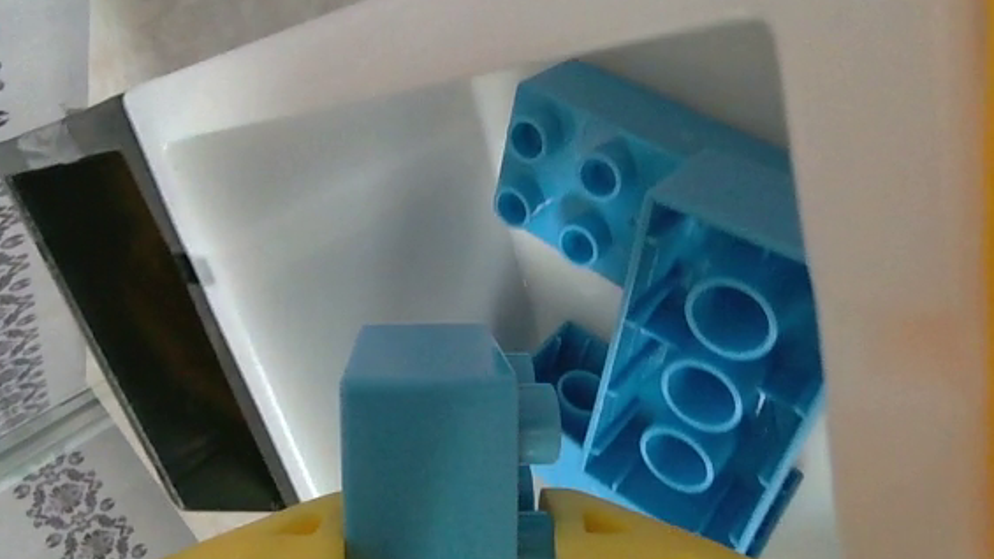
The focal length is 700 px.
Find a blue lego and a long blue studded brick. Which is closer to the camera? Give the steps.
Blue lego: pixel (444, 552), depth ~ 7.4 cm
Long blue studded brick: pixel (593, 139), depth ~ 12.7 cm
Depths: 7.4 < 12.7
Answer: blue lego
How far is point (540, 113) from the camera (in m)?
0.13
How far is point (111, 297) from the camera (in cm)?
22.6
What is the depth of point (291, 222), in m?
0.13
